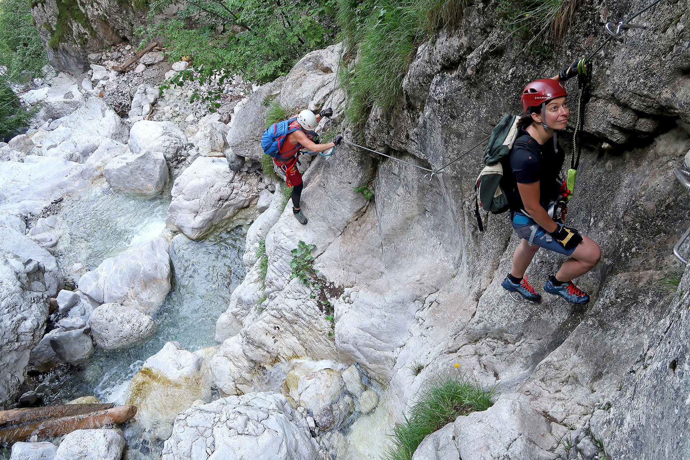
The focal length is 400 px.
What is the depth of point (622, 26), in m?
2.82
